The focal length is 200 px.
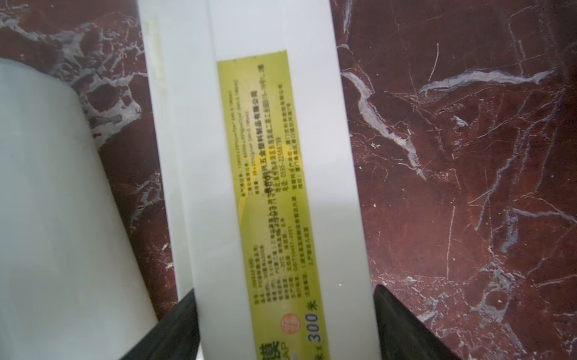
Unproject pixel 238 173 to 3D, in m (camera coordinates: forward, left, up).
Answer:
(0.085, 0.020, 0.002)

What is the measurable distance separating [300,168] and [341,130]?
23 millimetres

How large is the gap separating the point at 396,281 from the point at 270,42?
7.68 inches

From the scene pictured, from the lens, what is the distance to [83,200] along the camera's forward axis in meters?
0.124

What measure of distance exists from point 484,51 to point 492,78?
0.079ft

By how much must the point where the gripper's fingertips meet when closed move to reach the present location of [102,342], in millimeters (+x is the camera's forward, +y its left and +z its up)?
(17, 104, -35)

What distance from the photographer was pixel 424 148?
0.181 m

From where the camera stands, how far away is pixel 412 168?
0.592ft

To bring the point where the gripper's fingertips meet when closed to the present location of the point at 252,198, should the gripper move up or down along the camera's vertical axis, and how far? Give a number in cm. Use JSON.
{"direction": "up", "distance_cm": 4.3}

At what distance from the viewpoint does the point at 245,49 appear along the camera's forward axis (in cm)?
8.5

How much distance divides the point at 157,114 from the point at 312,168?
7.1 centimetres

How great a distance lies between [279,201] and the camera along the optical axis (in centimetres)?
8.5

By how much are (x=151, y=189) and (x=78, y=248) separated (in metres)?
0.062

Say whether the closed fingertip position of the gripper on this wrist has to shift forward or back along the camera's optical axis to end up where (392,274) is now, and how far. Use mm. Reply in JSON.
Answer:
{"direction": "forward", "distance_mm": 82}

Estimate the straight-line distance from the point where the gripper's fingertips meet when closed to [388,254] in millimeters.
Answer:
121

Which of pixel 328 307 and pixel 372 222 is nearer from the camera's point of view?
pixel 328 307

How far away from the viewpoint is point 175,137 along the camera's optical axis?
0.085m

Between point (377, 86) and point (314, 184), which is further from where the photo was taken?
point (377, 86)

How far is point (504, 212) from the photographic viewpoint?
0.183 metres

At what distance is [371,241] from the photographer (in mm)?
177

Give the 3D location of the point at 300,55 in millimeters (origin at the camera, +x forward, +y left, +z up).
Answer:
(86, -5, 49)

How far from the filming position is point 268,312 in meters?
0.083

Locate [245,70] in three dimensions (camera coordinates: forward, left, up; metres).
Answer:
(0.085, 0.018, 0.043)

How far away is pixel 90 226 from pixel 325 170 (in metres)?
0.144
